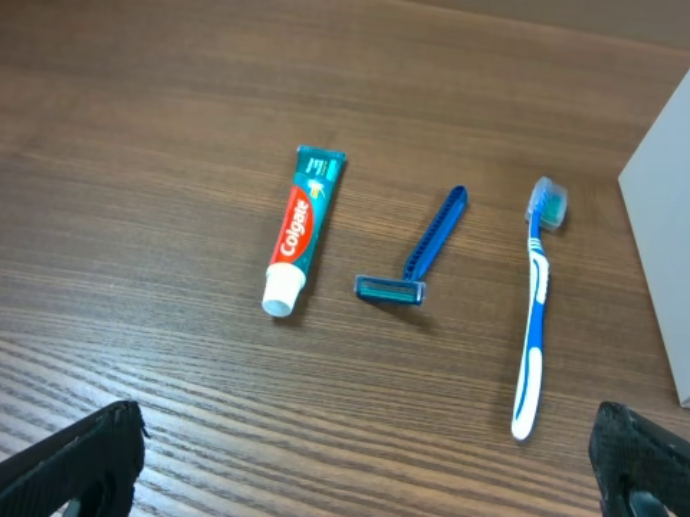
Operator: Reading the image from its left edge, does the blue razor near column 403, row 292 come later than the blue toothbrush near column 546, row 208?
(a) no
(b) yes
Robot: a
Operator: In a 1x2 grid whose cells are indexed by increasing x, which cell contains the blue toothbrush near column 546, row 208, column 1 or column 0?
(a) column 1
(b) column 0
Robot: a
